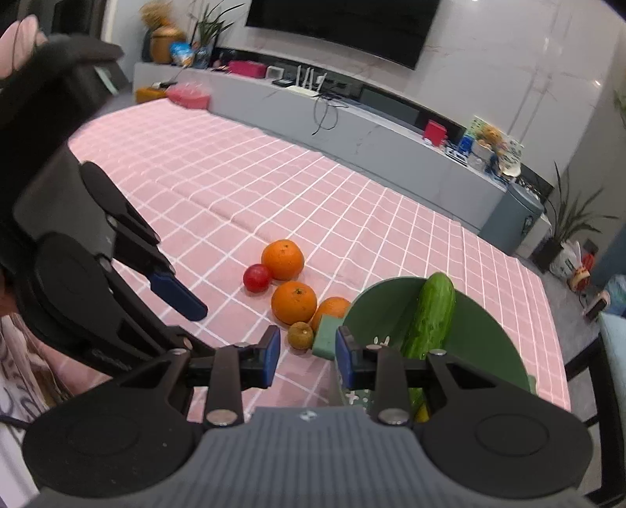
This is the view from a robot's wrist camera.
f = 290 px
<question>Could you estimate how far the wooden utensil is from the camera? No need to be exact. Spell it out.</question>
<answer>Not found</answer>
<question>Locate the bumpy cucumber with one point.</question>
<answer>(x=432, y=317)</answer>
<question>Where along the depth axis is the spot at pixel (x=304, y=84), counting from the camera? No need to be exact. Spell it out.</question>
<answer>One hundred sixty-eight centimetres</answer>
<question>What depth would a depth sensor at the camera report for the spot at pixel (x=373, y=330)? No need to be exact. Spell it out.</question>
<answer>Twenty-seven centimetres</answer>
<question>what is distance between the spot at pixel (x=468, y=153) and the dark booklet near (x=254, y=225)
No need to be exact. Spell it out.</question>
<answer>No dark booklet visible</answer>
